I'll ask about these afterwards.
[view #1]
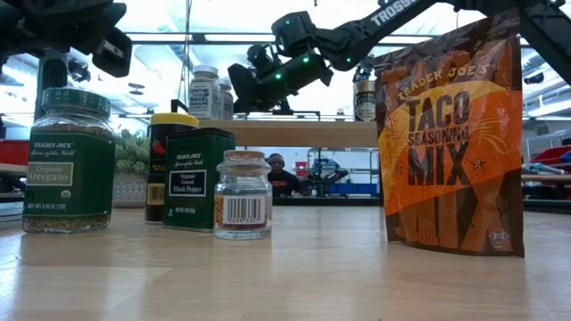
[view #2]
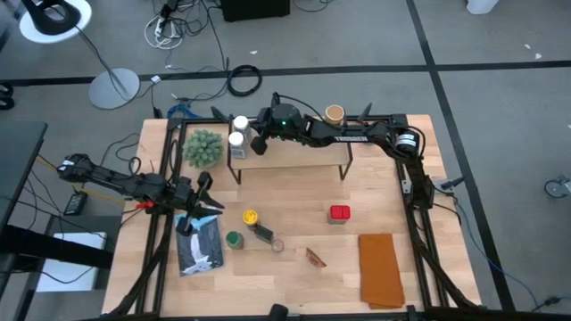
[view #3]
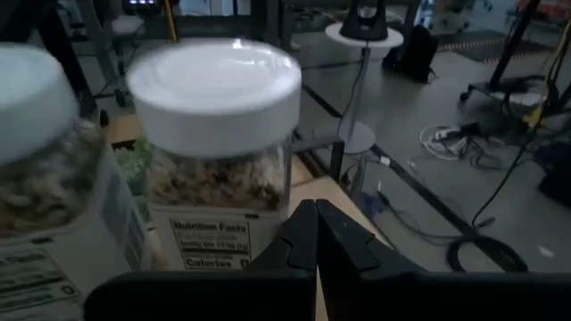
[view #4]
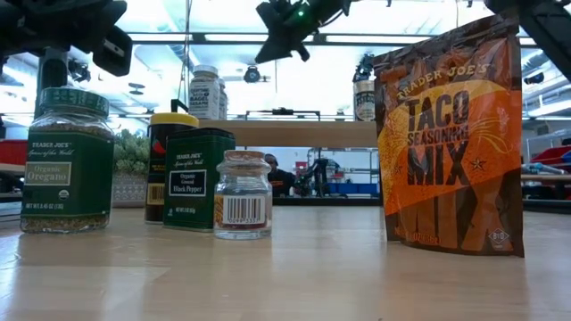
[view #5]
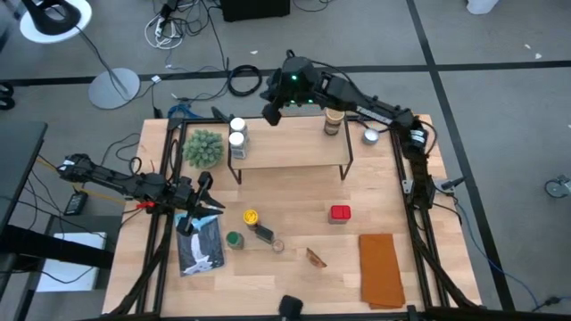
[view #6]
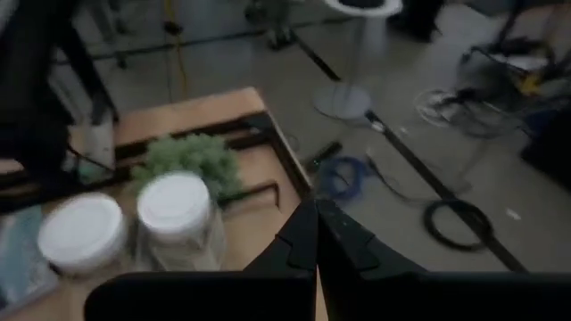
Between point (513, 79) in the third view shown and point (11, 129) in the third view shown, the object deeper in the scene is point (513, 79) in the third view shown.
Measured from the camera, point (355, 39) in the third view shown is 1.39 meters away.
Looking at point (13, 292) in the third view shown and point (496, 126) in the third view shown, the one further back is point (496, 126) in the third view shown.
